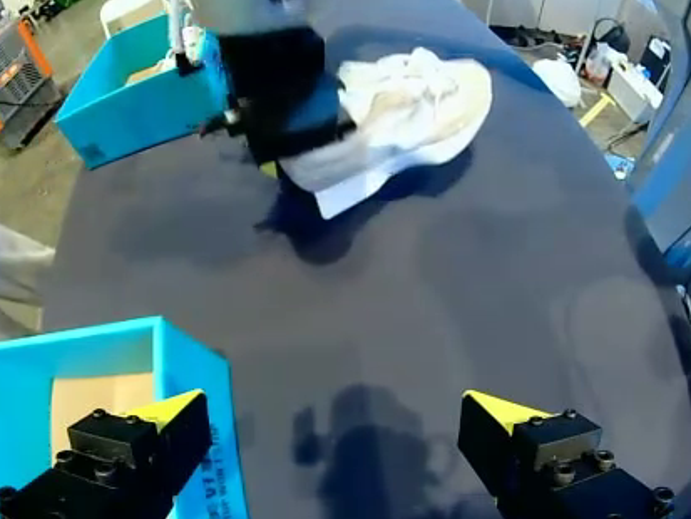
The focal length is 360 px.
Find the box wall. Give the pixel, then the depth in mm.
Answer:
(220, 504), 241 mm

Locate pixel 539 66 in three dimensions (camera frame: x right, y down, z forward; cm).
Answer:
(110.7, -109.5, 156.8)

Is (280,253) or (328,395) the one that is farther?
(280,253)

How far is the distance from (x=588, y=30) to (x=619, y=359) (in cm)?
306.4

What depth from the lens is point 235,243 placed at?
44.3 centimetres

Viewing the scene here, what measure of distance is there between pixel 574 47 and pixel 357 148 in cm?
286.1

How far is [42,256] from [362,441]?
3.255 feet

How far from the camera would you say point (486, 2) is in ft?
5.966

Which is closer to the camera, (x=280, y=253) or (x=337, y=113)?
(x=337, y=113)

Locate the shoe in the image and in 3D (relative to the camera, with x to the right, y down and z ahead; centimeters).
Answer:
(392, 121), at (4.8, -14.1, 34.0)

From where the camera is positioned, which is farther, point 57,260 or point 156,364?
point 57,260

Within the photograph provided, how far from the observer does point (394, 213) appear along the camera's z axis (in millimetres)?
449

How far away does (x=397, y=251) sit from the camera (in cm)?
42.2

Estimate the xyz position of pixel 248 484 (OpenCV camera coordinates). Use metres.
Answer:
(-0.099, 0.233, 0.302)

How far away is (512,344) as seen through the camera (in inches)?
14.06

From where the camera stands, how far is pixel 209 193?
1.602 ft

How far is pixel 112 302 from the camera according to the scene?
0.413m

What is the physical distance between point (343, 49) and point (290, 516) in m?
0.806

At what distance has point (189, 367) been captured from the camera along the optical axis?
0.899 feet
